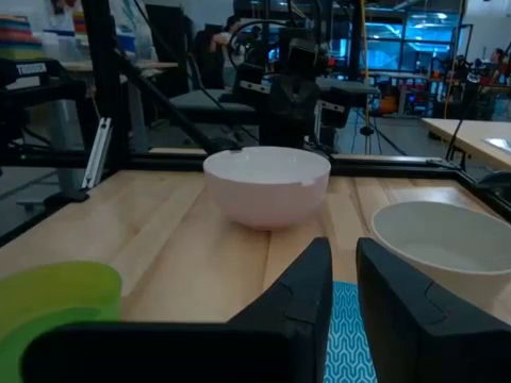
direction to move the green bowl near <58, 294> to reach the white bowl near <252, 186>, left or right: right
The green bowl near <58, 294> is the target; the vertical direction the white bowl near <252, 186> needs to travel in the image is down.
